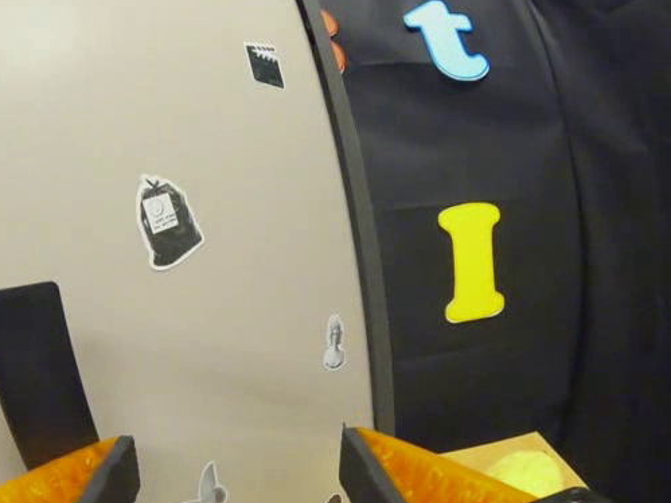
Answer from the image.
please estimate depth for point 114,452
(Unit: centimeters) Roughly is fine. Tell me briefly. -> 11cm from the camera.
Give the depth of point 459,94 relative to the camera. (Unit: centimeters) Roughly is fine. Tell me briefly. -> Looks like 86cm.
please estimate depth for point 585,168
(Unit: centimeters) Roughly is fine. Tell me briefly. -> 83cm.
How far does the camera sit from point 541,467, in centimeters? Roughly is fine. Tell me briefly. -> About 48cm from the camera.
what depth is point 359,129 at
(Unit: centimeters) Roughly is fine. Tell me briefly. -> About 85cm from the camera.
